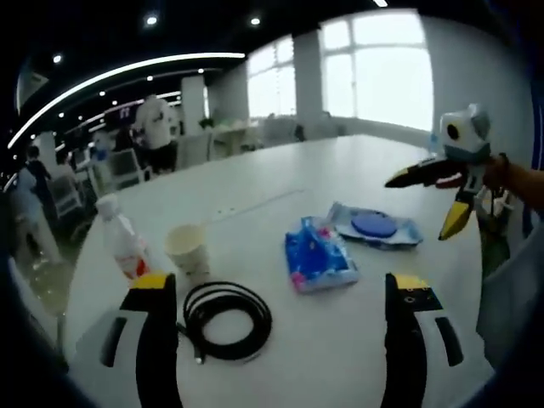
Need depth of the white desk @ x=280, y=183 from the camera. Approximately 60.2 cm.
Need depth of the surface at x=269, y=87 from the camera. Approximately 335.5 cm.
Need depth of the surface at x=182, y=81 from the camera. Approximately 393.9 cm.
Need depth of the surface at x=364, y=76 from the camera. Approximately 185.0 cm.
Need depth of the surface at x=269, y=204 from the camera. Approximately 47.3 cm.
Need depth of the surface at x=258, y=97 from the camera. Approximately 373.2 cm.
